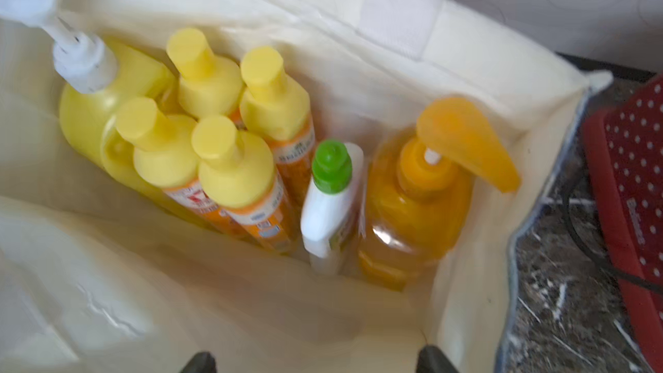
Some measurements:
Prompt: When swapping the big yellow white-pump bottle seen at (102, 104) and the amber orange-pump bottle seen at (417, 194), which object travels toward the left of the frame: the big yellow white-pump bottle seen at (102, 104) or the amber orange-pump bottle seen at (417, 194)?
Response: The amber orange-pump bottle.

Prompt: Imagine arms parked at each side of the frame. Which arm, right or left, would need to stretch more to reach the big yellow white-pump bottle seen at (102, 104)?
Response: Right.

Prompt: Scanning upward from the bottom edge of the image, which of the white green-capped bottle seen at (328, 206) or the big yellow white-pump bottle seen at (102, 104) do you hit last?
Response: The big yellow white-pump bottle.

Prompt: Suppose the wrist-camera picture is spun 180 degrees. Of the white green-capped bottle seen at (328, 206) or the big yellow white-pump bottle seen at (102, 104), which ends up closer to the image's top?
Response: The white green-capped bottle.

